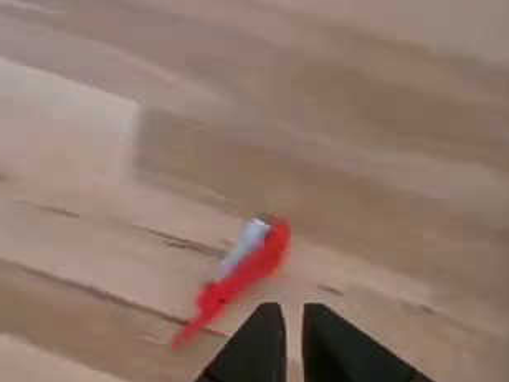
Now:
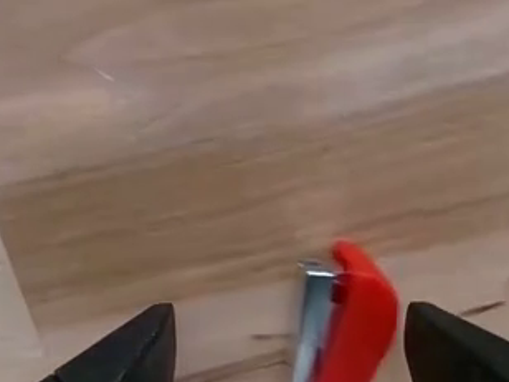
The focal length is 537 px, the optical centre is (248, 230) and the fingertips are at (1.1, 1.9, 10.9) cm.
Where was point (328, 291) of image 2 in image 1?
[262, 235]
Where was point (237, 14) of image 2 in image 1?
[291, 95]
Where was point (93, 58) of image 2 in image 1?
[220, 78]
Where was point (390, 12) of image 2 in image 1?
[359, 133]
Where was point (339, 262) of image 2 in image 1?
[273, 224]
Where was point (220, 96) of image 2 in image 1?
[265, 124]
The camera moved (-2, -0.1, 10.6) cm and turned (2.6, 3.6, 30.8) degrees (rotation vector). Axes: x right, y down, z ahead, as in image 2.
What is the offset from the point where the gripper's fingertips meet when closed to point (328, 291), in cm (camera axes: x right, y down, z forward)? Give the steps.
In image 1: (262, 235)
Lens distortion: small
Corrected for the turn = (262, 235) rotated by (-2.6, -3.6, -30.8) degrees = (237, 259)
Shift in x = 237 - 328 = -91 px
Pixels from centre = 237 - 248 = -11 px
Depth = (focal length * move right - pixels from centre * move ahead) / shift = (537 * (-2) - (-11) * 10.6) / (-91) = (-1074 - (-116.6)) / (-91) = -957.4 / (-91) = 10.5 cm
Right of the camera = (x - centre x) * depth / focal length = (328 - 248) * 10.5 / 537 = 1.6 cm
Down from the camera = (y - centre y) * depth / focal length = (291 - 230) * 10.5 / 537 = 1.2 cm
Offset = (right, down, depth) - fingertips = (1.6, 1.2, 10.5) - (1.1, 1.9, 10.9) = (0.5, -0.7, -0.4) cm
Would closing now pinch that exact spot? yes
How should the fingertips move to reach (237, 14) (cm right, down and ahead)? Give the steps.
In image 1: (291, 95)
Lens distortion: small
Corrected for the turn = (291, 95) rotated by (-2.6, -3.6, -30.8) degrees = (190, 125)
Shift in y = 125 - 14 = 111 px
Pixels from centre = 125 - 230 = -105 px
Depth = (focal length * move down - pixels from centre * move ahead) / shift = (537 * (-0.1) - (-105) * 10.6) / 111 = (-53.7 - (-1113)) / 111 = 1059.3 / 111 = 9.5 cm
Right of the camera = (x - centre x) * depth / focal length = (237 - 248) * 9.5 / 537 = -0.2 cm
Down from the camera = (y - centre y) * depth / focal length = (14 - 230) * 9.5 / 537 = -3.8 cm
Offset = (right, down, depth) - fingertips = (-0.2, -3.8, 9.5) - (1.1, 1.9, 10.9) = (-1.3, -5.7, -1.4) cm
Would closing now pinch that exact spot? no
